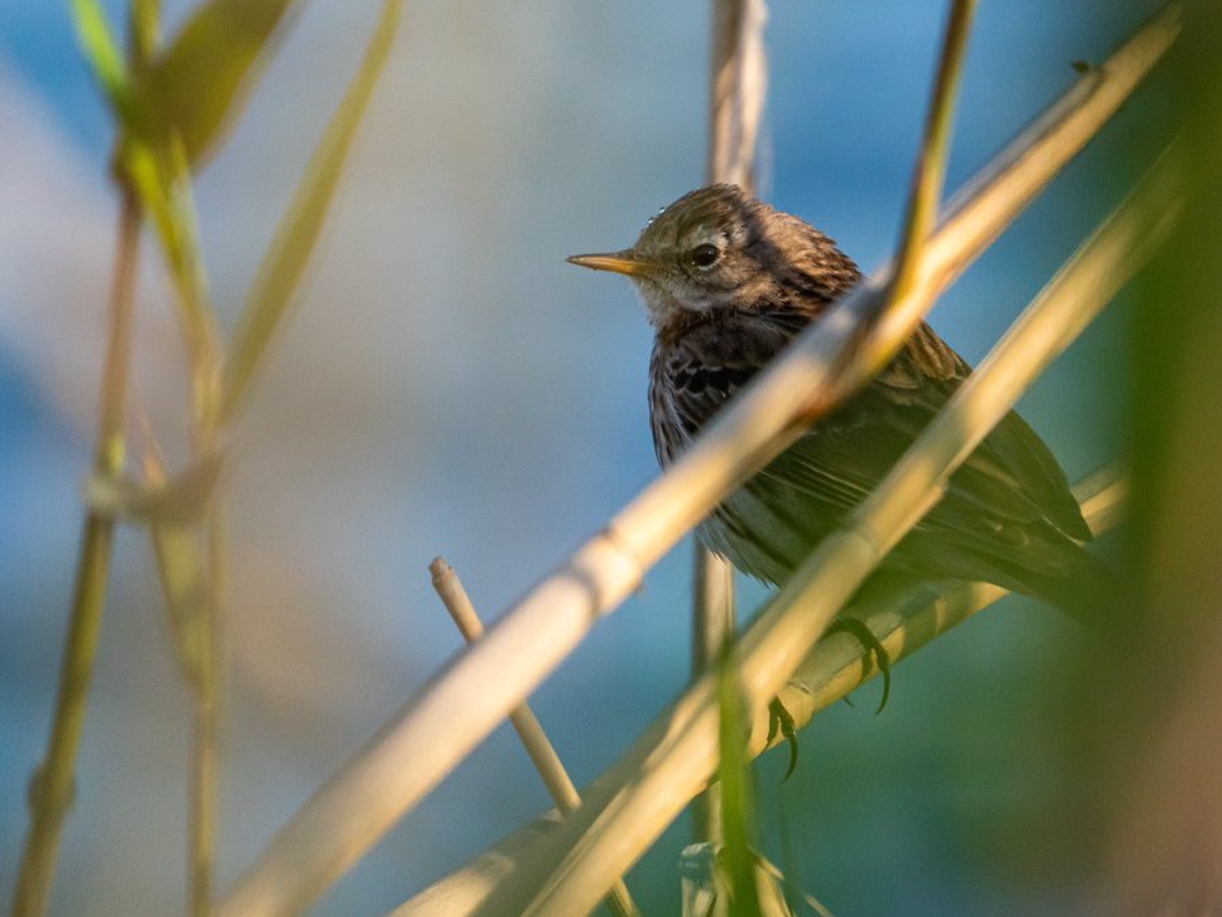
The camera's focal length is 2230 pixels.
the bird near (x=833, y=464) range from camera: 42.9 cm
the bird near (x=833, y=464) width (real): 6.0 cm
